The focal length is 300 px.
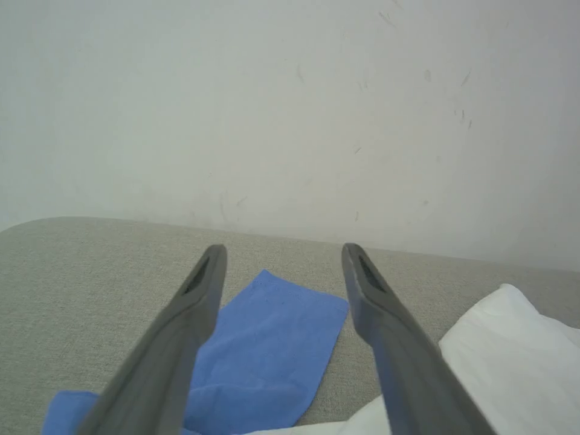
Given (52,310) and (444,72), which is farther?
(444,72)

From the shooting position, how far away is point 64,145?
53.4 centimetres

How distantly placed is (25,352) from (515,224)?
2.488 ft

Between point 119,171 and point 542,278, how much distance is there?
28.95 inches

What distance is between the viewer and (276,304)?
0.989 ft

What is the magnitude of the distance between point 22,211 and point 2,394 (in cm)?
54.6

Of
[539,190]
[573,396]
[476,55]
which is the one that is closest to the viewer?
[573,396]

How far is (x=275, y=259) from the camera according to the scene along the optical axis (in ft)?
1.280

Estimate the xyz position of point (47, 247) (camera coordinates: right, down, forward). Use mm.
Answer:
(-299, 37, 366)

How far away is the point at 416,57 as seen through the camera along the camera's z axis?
456mm

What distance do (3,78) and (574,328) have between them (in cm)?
89.1

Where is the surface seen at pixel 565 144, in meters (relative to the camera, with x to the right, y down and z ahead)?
(0.496, -0.132, 0.512)

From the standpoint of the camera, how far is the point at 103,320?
26.4 centimetres

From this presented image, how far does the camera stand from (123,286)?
307 mm

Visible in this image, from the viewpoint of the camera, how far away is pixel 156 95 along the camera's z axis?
49.2 cm

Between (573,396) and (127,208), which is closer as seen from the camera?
(573,396)

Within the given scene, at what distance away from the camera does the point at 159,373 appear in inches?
2.48

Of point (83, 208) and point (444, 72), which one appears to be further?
point (83, 208)

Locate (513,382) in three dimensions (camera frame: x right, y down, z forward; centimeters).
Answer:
(17.5, 12.9, 22.8)

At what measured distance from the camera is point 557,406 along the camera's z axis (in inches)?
8.17

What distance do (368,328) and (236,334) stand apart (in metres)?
0.206

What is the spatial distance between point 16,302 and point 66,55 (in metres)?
0.401

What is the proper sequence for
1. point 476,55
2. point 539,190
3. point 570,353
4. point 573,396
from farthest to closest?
point 539,190, point 476,55, point 570,353, point 573,396
